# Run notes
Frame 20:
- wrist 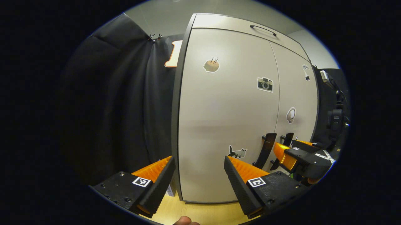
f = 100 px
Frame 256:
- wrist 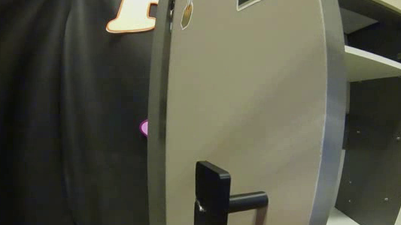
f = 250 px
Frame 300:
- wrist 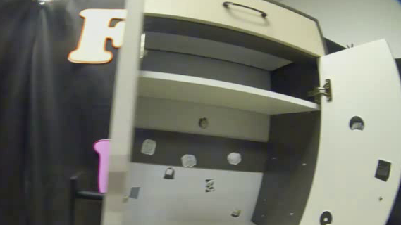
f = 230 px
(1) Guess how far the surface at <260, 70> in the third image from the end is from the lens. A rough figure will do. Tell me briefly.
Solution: I'd estimate 20 centimetres.
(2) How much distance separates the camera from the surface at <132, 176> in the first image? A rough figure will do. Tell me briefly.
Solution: Roughly 6 centimetres from the viewpoint.
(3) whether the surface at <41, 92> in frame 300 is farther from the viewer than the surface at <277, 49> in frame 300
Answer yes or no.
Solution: yes
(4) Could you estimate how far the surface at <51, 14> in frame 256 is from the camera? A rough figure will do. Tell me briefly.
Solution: 63 centimetres or so.
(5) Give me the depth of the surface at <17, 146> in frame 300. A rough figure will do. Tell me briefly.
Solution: The surface at <17, 146> in frame 300 sits about 59 centimetres away.
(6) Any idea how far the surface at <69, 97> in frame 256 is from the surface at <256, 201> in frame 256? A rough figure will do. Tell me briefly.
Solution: Somewhere around 70 centimetres.
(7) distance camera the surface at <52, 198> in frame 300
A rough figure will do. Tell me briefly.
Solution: 61 centimetres or so.
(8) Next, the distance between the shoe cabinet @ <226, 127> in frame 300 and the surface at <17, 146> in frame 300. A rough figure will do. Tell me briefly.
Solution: Looks like 72 centimetres.
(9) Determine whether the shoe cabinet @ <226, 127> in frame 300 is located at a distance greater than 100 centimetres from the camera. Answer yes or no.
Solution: no
